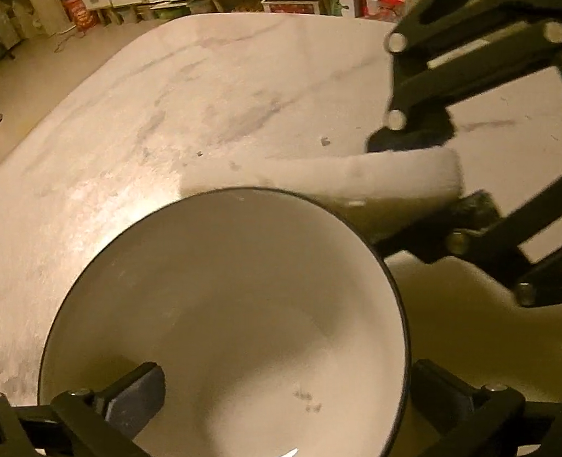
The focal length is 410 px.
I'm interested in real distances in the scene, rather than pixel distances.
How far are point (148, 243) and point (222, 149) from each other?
132mm

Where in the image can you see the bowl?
(225, 332)

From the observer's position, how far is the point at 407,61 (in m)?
0.144

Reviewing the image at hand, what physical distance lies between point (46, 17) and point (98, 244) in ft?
13.449

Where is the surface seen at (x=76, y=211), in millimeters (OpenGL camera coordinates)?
(-134, 14, -244)

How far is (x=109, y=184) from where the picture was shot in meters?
0.254

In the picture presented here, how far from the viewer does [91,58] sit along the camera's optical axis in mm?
2466

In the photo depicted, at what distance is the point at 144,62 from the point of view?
0.371 m

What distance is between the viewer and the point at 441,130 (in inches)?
5.62

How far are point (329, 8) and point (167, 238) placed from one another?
6.554 ft

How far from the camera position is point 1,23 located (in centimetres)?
317.4

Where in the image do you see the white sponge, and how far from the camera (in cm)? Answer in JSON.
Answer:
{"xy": [351, 173], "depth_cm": 14.3}

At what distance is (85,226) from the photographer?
0.233 metres

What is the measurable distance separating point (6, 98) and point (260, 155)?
326.4 centimetres

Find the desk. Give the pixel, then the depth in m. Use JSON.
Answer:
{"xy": [198, 79], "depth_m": 0.322}

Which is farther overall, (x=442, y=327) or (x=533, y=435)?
(x=442, y=327)

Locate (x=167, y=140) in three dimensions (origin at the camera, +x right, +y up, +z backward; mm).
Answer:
(-79, 62, -272)

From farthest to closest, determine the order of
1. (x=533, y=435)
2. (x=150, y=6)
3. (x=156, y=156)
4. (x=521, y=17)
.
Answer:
1. (x=150, y=6)
2. (x=156, y=156)
3. (x=521, y=17)
4. (x=533, y=435)

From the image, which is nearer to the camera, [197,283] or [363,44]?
[197,283]

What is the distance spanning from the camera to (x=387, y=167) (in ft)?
0.457
